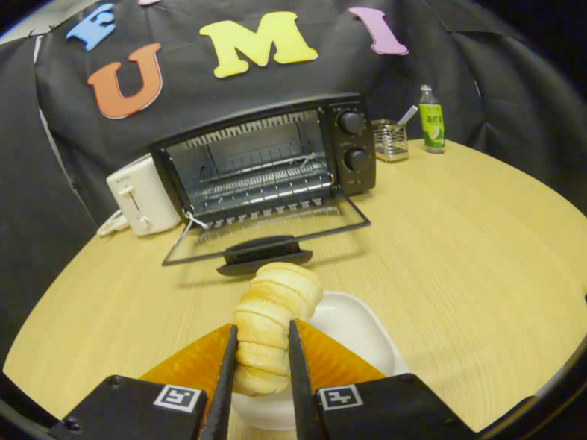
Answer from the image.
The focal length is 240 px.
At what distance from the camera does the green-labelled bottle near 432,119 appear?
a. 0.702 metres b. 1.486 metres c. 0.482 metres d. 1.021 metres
c
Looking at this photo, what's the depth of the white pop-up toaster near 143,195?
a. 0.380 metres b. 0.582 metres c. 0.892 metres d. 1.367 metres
a
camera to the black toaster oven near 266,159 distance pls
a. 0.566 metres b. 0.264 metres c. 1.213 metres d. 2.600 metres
a
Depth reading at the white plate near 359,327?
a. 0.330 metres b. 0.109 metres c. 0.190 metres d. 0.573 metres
c
